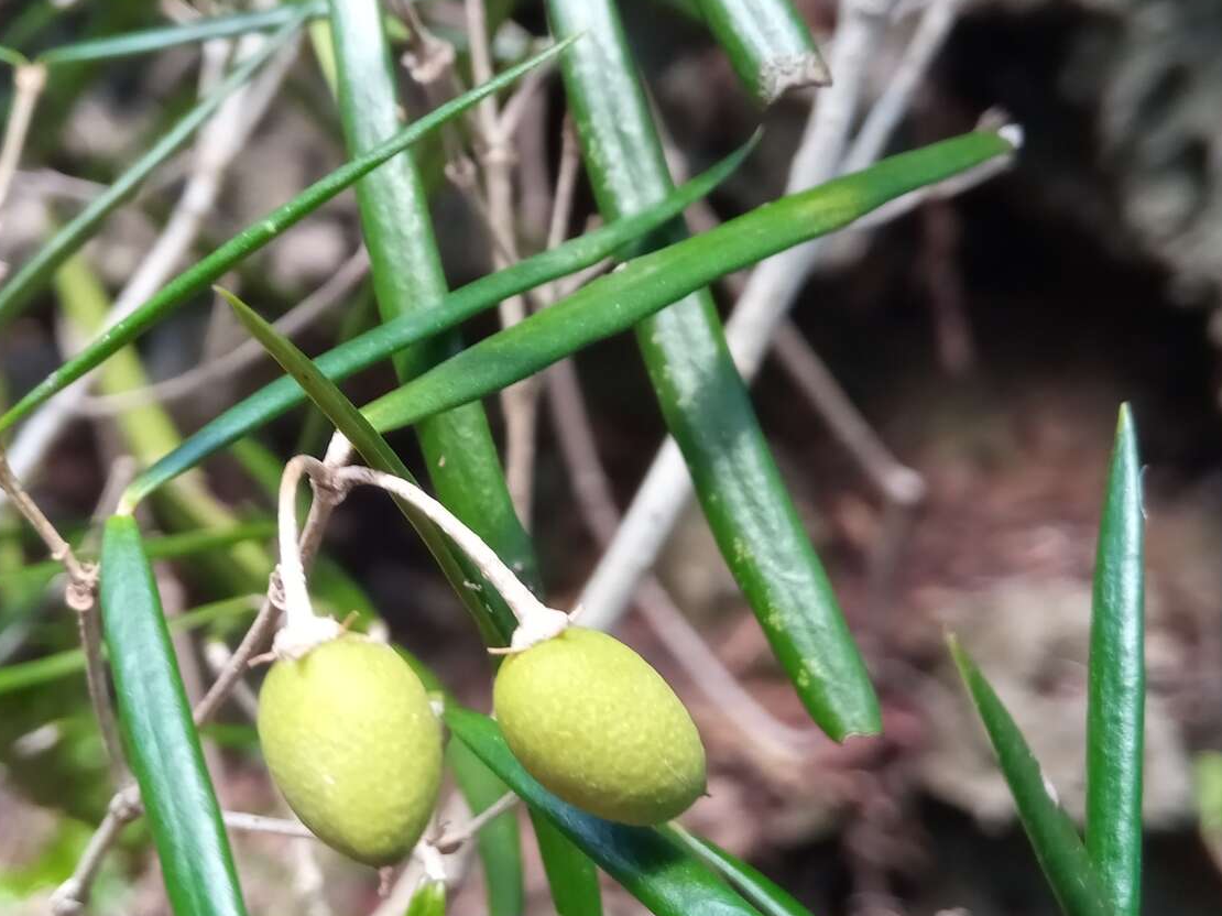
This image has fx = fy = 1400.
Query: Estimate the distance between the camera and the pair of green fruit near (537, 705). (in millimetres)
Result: 89 mm
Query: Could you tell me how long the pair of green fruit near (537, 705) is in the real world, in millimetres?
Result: 27 mm
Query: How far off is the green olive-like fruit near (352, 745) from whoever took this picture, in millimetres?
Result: 87 mm
